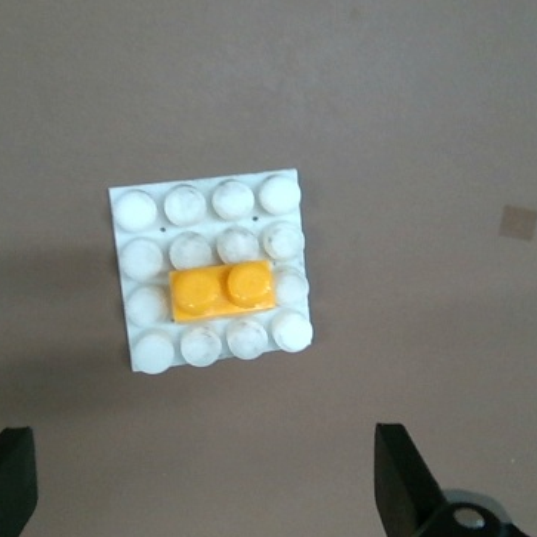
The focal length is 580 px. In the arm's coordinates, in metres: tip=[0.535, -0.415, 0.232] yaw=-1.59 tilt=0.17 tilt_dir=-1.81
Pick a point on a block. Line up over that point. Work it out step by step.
Block: pixel (215, 228)
Going straight down, the gripper lands at: (177, 290)
Gap right in the image ≈ 0.029 m
Gap up in the image ≈ 0.028 m
Image right, in the arm's axes = (cos(yaw), sin(yaw)) = (cos(-1.59), sin(-1.59)) = (-0.019, -1.000)
Image up, in the arm's axes = (-sin(yaw), cos(yaw)) = (1.000, -0.019)
Move = gap right · image right + gap up · image up = 0.029 · (-0.019, -1.000) + 0.028 · (1.000, -0.019) = (0.027, -0.030) m
New position = tip + move = (0.535, -0.415) + (0.027, -0.030) = (0.562, -0.445) m
Distance to move = √(0.027² + (-0.030)²) = 0.040 m
Lined up to begin with (within 0.02 m)? 0.040 ≥ 0.02, so no
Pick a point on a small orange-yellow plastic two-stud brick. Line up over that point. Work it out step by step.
Small orange-yellow plastic two-stud brick: pixel (218, 290)
Going straight down, the gripper lands at: (177, 290)
Gap right in the image ≈ 0.024 m
Gap up in the image ≈ -0.002 m
Image right, in the arm's axes = (cos(yaw), sin(yaw)) = (cos(-1.59), sin(-1.59)) = (-0.019, -1.000)
Image up, in the arm's axes = (-sin(yaw), cos(yaw)) = (1.000, -0.019)
Move = gap right · image right + gap up · image up = 0.024 · (-0.019, -1.000) + (-0.002) · (1.000, -0.019) = (-0.002, -0.024) m
New position = tip + move = (0.535, -0.415) + (-0.002, -0.024) = (0.533, -0.439) m
Distance to move = √((-0.002)² + (-0.024)²) = 0.024 m
Lined up to begin with (within 0.02 m)? 0.024 ≥ 0.02, so no
